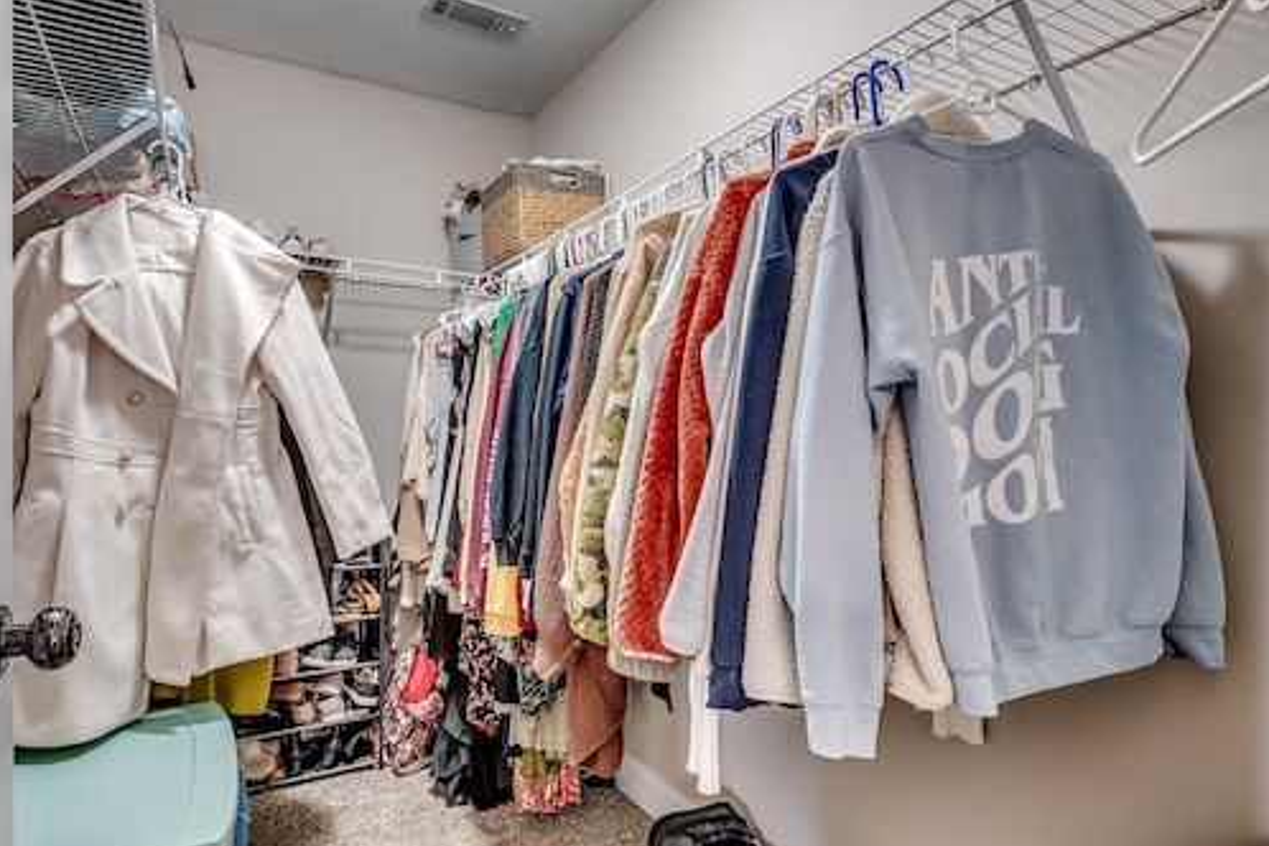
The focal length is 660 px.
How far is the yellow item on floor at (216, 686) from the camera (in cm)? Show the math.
Edges: (152, 702), (273, 672)
True size ~ 26.2 cm
Size in pixels = sqrt((273 - 152)**2 + (702 - 672)**2) = 125 px
Distance = focal length * true size / size in pixels = 660 * 26.2 / 125 = 138.3 cm
